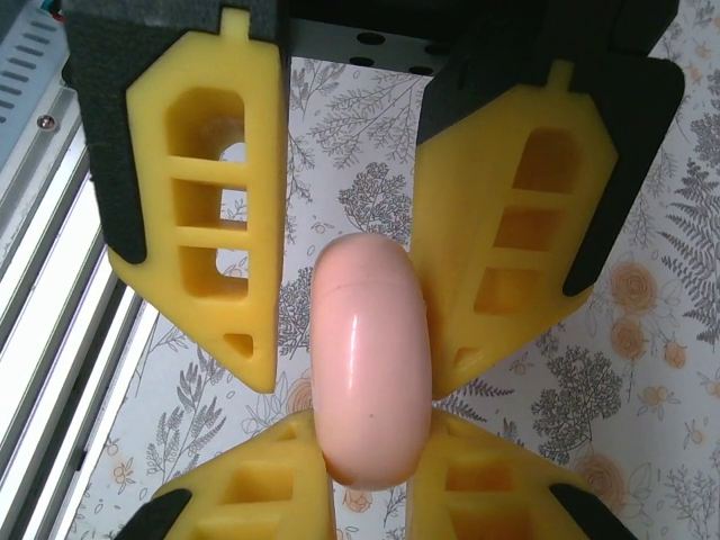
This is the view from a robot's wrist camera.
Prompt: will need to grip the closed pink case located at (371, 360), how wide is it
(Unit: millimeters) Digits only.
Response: 19

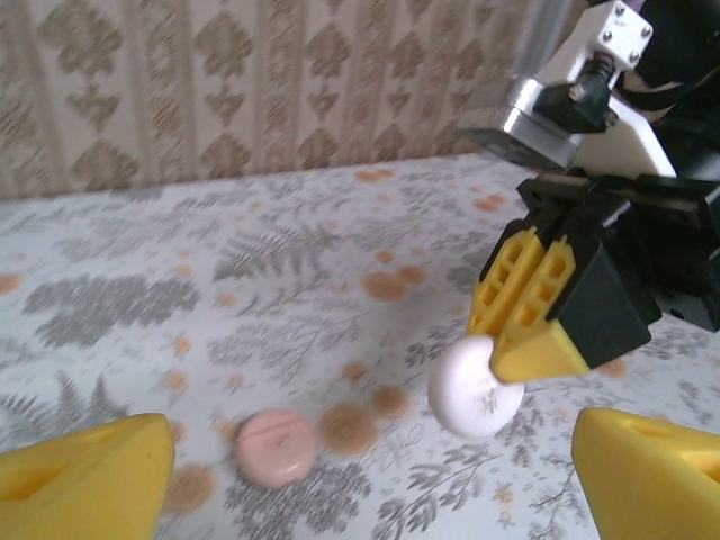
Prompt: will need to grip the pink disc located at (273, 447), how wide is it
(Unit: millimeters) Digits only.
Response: 50

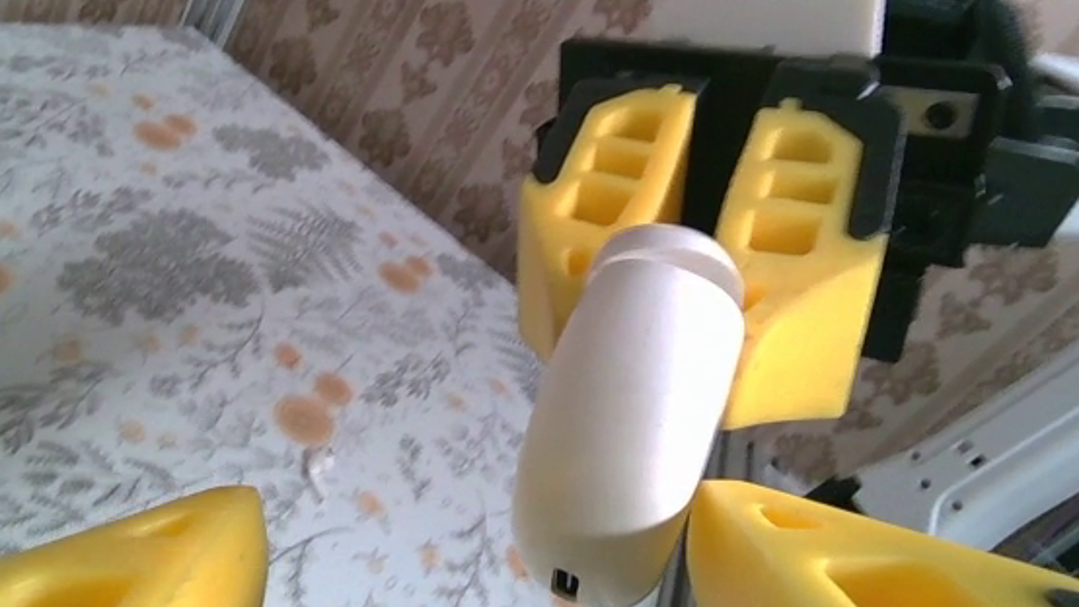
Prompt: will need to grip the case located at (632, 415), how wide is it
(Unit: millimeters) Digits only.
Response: 21

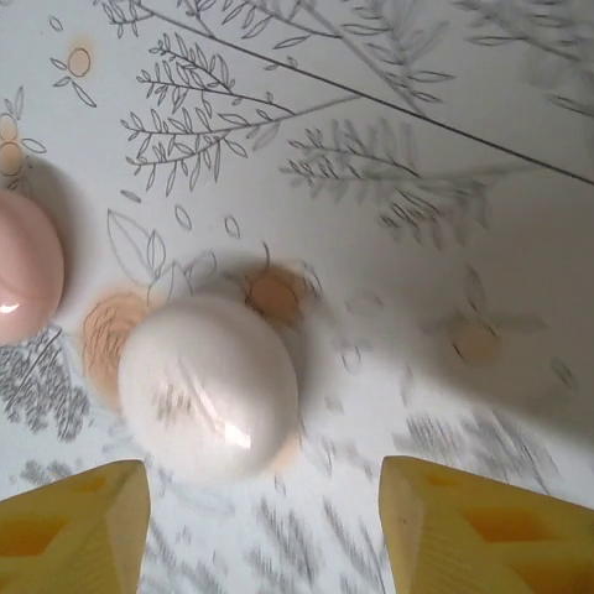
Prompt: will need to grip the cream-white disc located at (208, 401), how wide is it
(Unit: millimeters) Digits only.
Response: 47

